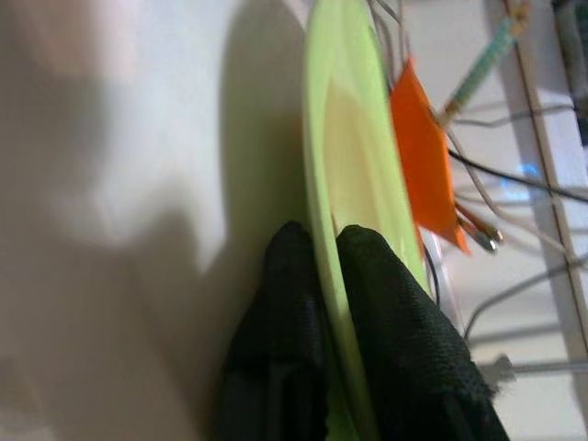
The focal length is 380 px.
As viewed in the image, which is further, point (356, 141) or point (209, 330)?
point (356, 141)

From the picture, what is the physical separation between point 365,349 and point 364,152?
5.91 inches

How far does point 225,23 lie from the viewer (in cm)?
12.0

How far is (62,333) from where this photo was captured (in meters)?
0.080

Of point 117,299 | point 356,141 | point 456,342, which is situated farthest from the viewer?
point 356,141

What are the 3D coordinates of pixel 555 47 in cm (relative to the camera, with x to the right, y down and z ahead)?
(32.0, -21.7, 45.0)

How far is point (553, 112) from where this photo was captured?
0.470m

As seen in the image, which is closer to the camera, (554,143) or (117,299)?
(117,299)

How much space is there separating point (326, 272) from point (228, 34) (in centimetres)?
9.2

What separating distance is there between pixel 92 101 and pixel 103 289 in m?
0.046

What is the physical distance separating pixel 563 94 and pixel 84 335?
0.573 metres

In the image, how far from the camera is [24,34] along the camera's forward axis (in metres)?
0.072

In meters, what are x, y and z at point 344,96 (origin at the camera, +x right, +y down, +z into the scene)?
(0.022, -0.058, 0.169)

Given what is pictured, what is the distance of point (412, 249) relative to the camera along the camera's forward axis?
0.262 meters

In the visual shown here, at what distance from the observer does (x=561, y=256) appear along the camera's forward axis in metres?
0.521

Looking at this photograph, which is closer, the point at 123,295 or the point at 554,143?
the point at 123,295

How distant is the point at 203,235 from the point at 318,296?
0.032 m

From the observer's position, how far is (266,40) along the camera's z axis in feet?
0.470

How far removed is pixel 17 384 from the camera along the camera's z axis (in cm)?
7.8

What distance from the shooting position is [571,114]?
0.463 meters

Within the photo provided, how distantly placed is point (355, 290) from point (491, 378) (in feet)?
1.869

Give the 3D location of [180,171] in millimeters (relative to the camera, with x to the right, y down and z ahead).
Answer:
(-27, -12, 85)

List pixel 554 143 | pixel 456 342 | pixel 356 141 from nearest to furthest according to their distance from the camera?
pixel 456 342 → pixel 356 141 → pixel 554 143
